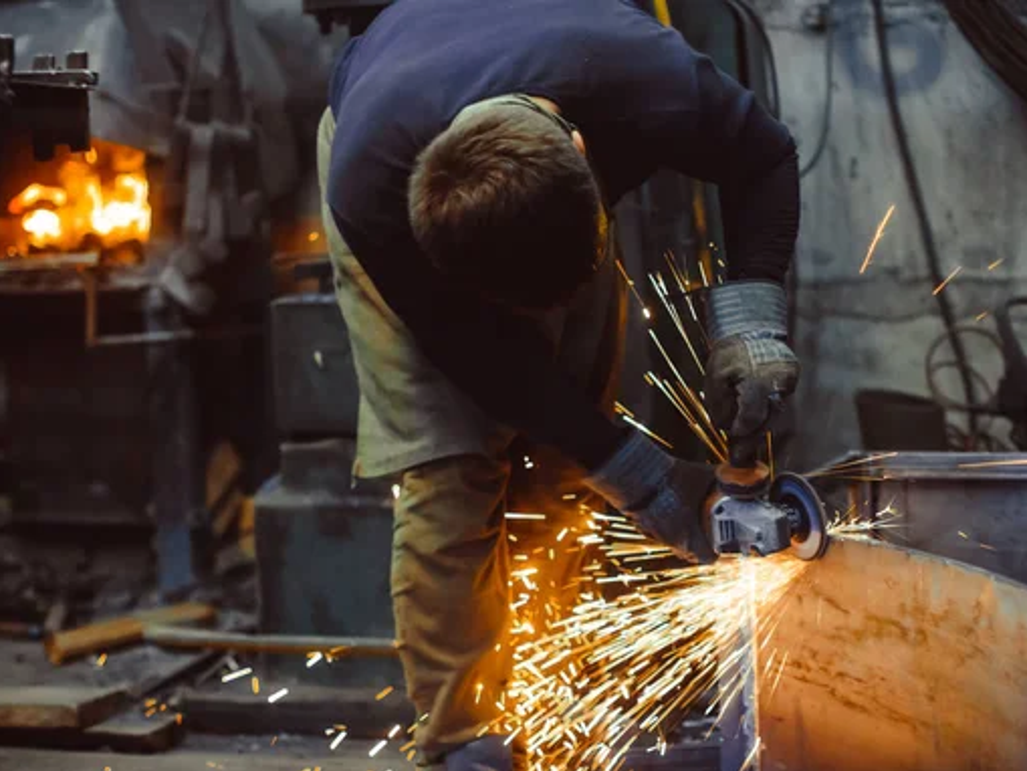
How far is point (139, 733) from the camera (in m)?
3.074
